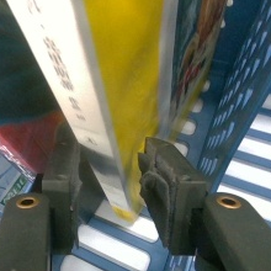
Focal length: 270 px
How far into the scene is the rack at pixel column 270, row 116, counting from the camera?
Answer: 251 mm
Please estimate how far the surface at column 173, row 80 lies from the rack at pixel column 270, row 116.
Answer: 145 mm
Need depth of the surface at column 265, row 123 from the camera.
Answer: 248 mm
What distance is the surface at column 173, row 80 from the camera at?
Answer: 142 mm
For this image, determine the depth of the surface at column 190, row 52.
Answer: 153 mm
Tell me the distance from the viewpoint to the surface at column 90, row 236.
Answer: 203 mm
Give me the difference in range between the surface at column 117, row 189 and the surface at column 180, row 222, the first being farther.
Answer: 46 mm
